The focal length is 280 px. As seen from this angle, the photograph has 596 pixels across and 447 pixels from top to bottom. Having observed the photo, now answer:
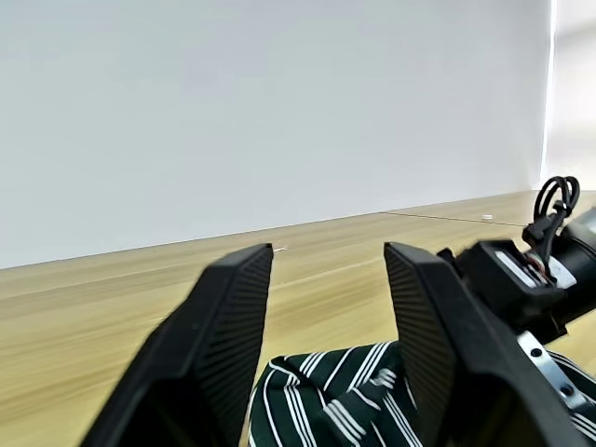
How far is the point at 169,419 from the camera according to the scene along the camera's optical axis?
5.4 centimetres

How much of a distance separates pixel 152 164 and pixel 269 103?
0.987 ft

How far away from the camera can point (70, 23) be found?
0.487 meters

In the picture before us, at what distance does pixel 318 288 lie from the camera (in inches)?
16.18

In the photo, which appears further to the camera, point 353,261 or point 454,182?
point 454,182

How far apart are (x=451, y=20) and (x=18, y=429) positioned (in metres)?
1.251

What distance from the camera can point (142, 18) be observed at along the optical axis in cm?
53.0

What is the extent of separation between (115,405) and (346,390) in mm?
206

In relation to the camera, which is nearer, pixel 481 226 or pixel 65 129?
pixel 65 129

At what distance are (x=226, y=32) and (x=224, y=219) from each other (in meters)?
0.400

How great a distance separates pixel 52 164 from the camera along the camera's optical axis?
521mm

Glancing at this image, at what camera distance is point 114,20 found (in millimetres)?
512

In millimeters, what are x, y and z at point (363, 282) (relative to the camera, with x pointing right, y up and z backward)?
(91, -69, -430)

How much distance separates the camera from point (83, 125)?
52.8 cm

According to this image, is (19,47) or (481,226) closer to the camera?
(19,47)

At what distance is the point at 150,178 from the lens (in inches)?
23.29

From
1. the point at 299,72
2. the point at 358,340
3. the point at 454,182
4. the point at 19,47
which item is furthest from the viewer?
the point at 454,182

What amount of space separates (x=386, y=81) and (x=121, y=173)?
2.388 feet

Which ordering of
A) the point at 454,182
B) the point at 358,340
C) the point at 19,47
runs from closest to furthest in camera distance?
the point at 358,340 < the point at 19,47 < the point at 454,182

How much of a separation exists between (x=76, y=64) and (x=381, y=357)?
2.241 feet

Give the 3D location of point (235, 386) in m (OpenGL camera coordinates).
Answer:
(-0.017, -0.036, -0.069)

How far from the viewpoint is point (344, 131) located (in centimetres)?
78.7

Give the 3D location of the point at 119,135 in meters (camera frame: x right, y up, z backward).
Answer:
(-0.361, 0.200, -0.554)
